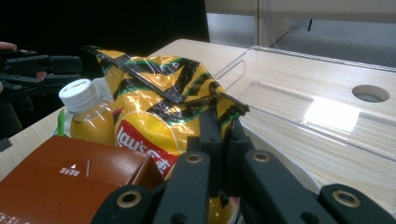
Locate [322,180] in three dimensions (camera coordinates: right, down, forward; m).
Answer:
(0.150, 0.082, 0.243)

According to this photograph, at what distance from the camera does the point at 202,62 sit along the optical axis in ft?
1.723

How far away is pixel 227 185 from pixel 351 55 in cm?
187.4

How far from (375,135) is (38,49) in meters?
1.360

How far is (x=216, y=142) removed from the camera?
0.081 metres

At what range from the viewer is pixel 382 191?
222mm

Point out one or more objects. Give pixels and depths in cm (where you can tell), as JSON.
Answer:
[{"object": "brown box", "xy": [70, 182]}, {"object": "bottle", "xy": [86, 112], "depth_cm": 18.0}, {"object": "chips bag", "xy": [149, 102]}]

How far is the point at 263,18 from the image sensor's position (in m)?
1.564

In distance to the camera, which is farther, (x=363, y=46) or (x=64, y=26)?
(x=363, y=46)

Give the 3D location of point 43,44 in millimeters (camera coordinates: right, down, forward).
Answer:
(-801, -354, 1045)

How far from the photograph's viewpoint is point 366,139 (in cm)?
27.2

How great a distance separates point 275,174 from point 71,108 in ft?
0.577

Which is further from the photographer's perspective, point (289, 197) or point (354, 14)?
point (354, 14)

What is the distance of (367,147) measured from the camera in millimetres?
265

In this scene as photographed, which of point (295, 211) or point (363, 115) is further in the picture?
point (363, 115)

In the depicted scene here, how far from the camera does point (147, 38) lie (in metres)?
1.424

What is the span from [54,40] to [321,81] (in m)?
1.251

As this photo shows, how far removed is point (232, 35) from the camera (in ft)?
6.990
